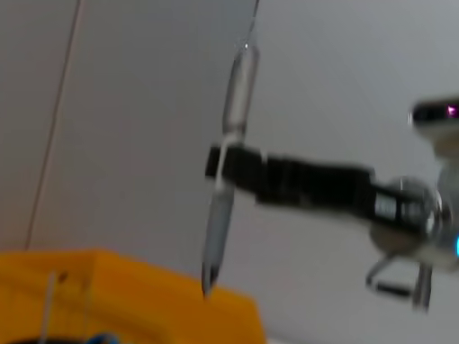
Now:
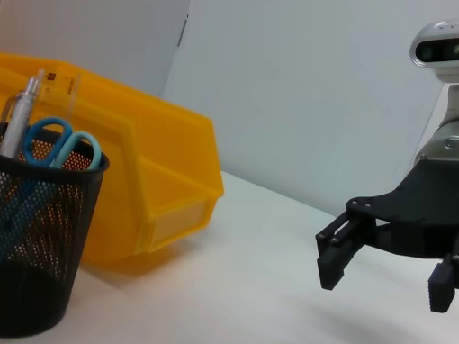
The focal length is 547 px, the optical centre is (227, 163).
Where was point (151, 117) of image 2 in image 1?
[190, 301]
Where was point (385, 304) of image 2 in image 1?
out of view
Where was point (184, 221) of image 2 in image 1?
out of view
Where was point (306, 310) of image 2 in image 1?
out of view
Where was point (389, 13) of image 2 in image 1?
[418, 162]
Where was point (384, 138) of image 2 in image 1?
[440, 290]
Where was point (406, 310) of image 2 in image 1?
out of view
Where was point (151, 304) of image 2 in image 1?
out of view
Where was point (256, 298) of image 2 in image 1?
out of view
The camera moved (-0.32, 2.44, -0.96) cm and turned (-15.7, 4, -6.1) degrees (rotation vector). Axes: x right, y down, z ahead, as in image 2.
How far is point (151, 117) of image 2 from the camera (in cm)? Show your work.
Same point in image 1: (190, 301)
Lens distortion: small
With the camera's turn undone = (190, 301) rotated by (15.7, -4, 6.1) degrees = (147, 142)
Shift in y = 142 - 117 = 25 px
Pixels from centre = 142 - 163 = -21 px
Depth = (focal length * move down - pixels from centre * move ahead) / shift = (547 * 2.44 - (-21) * (-0.96)) / 25 = (1334.68 - 20.16) / 25 = 1314.52 / 25 = 52.6 cm
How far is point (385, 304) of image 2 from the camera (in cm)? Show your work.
Same point in image 1: out of view, so can't triangulate
Estimated depth: about 54.8 cm
